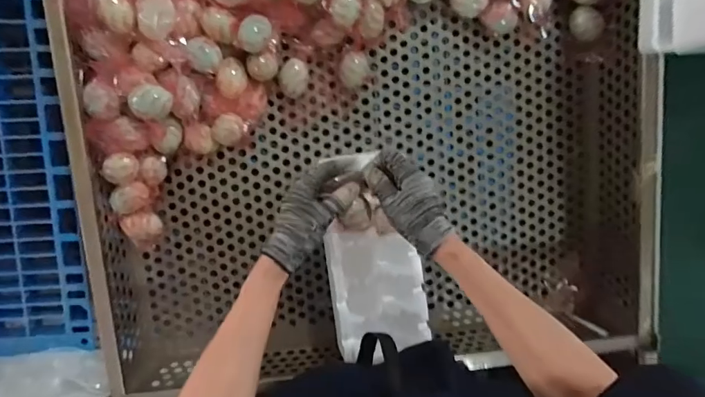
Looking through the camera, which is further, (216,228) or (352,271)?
(216,228)

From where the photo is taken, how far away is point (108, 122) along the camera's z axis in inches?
22.14

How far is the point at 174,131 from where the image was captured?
23.46 inches

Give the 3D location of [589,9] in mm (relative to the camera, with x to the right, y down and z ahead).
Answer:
(366, -294, 648)

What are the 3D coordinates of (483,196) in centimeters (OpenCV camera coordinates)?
(23.2, -0.4, 74.2)

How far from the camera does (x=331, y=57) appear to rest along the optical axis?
66.2cm

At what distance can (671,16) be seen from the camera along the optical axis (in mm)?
533

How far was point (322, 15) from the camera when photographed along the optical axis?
0.61m

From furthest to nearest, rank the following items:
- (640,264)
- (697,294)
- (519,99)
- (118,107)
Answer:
(697,294) → (519,99) → (640,264) → (118,107)

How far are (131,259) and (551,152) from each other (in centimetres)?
74.2

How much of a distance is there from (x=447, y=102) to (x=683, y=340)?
0.66 metres

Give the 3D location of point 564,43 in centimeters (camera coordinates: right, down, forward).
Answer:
(35.6, -26.0, 70.2)

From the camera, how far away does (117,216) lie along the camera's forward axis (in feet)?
2.08

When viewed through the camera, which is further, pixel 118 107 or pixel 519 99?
pixel 519 99

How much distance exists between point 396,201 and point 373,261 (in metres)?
0.17

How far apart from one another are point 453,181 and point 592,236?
26.5cm

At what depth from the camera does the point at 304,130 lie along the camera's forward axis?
27.01 inches

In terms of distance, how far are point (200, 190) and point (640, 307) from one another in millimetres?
714

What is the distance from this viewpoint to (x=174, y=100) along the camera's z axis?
1.891 feet

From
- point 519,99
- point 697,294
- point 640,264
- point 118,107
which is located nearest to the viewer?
point 118,107

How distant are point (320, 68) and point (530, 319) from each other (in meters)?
0.48

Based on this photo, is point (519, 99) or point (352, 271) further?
point (519, 99)

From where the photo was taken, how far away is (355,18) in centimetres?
59.3
